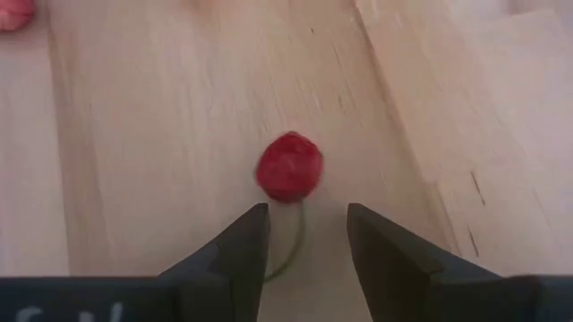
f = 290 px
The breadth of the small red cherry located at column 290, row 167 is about 2.5 centimetres.
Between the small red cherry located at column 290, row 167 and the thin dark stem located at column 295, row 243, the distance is 2.9 centimetres.
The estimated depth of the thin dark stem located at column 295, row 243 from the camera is 10.7 centimetres.
